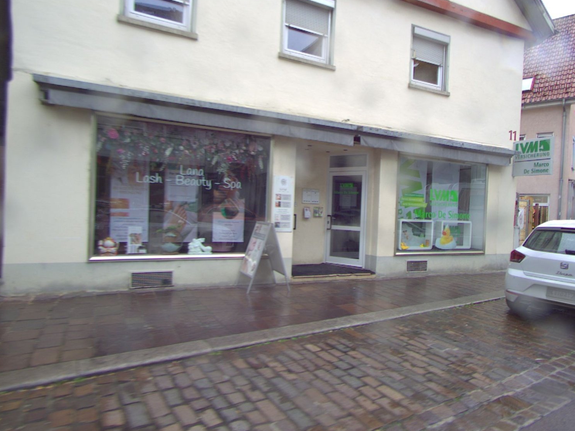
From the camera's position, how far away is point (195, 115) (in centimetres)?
623

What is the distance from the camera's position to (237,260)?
6810mm

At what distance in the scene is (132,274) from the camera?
6.16 m

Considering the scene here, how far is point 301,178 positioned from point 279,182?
66.4 inches

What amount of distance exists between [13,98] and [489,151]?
30.5 feet

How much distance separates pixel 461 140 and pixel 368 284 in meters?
3.78

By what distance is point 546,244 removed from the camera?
506 cm

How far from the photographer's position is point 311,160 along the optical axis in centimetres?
874

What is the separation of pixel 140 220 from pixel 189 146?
1527 millimetres

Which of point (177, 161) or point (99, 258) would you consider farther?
point (177, 161)

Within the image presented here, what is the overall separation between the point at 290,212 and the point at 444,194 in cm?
388

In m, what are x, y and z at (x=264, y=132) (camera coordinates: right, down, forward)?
(-0.42, -1.45, 6.94)

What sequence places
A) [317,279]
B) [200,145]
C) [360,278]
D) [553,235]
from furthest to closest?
[360,278] > [317,279] > [200,145] > [553,235]

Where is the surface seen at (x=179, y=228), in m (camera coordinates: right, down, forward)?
(-1.96, 0.22, 7.04)

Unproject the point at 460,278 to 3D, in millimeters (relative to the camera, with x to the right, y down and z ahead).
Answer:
(4151, 1462, 8921)

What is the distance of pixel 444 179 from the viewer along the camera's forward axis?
929 centimetres

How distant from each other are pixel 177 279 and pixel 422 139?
5654 millimetres

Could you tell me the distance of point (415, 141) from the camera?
7.97 m

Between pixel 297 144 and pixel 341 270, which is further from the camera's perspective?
pixel 297 144

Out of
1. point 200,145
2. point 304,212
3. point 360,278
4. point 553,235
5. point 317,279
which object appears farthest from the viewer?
point 304,212

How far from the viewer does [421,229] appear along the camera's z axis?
892 cm

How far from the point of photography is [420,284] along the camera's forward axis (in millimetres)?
8400

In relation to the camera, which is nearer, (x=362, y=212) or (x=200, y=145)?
(x=200, y=145)
